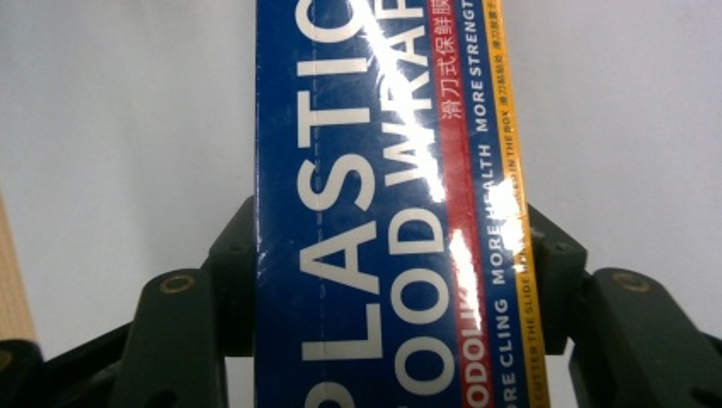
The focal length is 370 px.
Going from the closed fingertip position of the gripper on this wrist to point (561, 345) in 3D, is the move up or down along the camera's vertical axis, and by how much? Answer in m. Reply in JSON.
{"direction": "down", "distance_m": 0.022}

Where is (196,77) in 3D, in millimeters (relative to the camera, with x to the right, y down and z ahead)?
(-76, -59, 172)

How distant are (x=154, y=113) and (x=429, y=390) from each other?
0.551 ft

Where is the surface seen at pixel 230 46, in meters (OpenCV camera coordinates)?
(-0.061, -0.074, 0.174)

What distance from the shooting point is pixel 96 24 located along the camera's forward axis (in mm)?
177

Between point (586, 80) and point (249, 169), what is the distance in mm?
160

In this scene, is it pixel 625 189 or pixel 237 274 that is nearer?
pixel 237 274

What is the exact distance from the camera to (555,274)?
0.068 meters

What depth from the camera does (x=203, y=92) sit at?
17.1cm

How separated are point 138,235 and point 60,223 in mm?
36

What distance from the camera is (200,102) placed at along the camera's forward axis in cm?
17.0

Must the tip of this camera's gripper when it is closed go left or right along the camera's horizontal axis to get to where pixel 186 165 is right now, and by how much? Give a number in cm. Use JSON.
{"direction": "left", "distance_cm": 8.6}

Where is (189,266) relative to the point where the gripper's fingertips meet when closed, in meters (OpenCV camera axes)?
(-0.081, 0.020, 0.045)

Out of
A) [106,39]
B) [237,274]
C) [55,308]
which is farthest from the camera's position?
[106,39]

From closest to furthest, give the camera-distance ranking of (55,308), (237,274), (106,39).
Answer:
(237,274), (55,308), (106,39)

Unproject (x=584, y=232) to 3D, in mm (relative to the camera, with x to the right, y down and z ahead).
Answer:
(98, 12, 160)

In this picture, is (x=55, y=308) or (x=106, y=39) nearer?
(x=55, y=308)

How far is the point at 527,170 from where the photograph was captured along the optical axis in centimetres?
16.4

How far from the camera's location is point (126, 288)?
6.14 inches

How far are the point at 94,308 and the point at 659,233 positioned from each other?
244mm

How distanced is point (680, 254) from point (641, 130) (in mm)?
57

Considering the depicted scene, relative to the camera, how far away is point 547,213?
6.34 inches

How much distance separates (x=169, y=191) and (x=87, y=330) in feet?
0.217

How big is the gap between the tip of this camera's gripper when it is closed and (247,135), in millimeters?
89

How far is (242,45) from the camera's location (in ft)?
0.572

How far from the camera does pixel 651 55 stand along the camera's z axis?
17.3cm

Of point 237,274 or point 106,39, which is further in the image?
point 106,39
